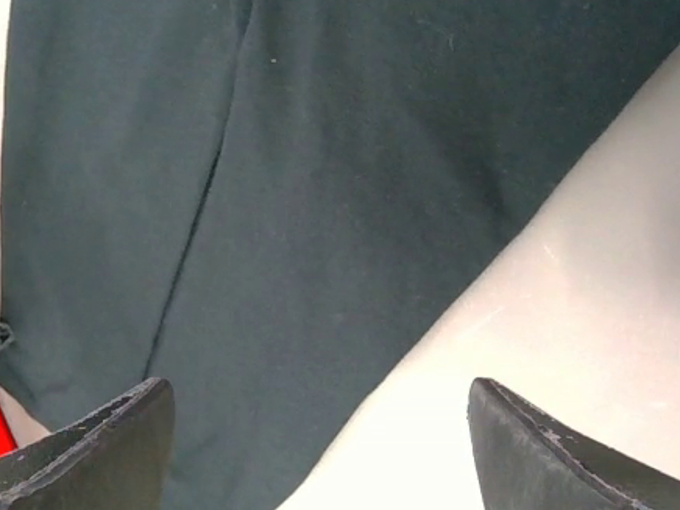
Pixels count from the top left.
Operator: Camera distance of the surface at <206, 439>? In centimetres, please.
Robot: 31.1 cm
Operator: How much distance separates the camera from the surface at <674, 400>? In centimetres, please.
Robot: 17.3 cm
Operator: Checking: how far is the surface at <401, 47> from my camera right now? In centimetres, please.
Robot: 18.6 cm
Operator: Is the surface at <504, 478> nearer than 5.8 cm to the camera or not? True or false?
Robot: false
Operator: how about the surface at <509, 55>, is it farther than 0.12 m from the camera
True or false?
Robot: true
